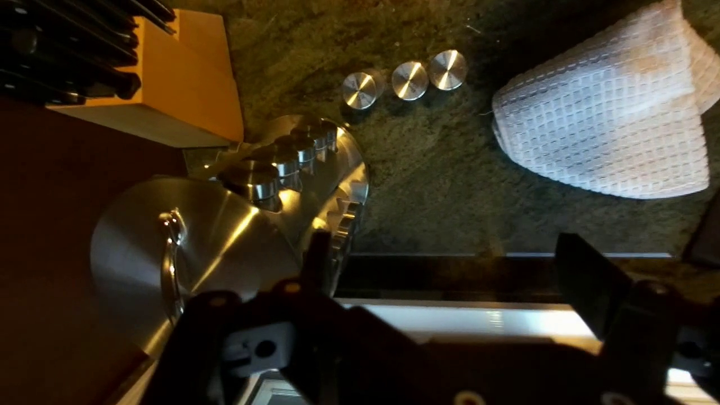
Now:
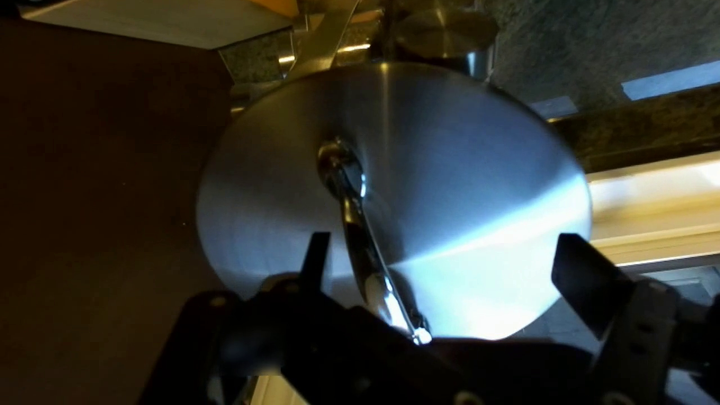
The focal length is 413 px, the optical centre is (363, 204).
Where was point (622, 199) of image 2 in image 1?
[452, 326]
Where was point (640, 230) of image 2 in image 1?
hidden
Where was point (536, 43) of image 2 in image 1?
[404, 197]
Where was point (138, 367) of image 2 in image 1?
[20, 351]
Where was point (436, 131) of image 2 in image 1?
[220, 219]
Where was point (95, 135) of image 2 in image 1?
[62, 185]
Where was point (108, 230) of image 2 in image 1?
[43, 248]
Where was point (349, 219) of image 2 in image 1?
[165, 255]
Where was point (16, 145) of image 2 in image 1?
[6, 179]
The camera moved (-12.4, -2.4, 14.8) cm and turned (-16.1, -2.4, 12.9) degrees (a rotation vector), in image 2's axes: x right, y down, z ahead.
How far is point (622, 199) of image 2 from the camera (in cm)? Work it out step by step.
In image 1: (452, 326)
Lens distortion: small
Corrected for the turn = (452, 326) rotated by (16.1, 2.4, -12.9) degrees = (478, 184)
Parallax in x = 478 - 622 = -144 px
Pixels from centre = 478 - 363 = 115 px
Depth = (focal length · move right - pixels from centre · move ahead) / parallax = (413 · (-12.4) - 115 · 14.8) / (-144) = (-5121.2 - 1702) / (-144) = -6823.2 / (-144) = 47.4 cm
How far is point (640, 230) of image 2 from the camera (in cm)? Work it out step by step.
In image 1: hidden, so can't triangulate
Depth ≈ 47.0 cm
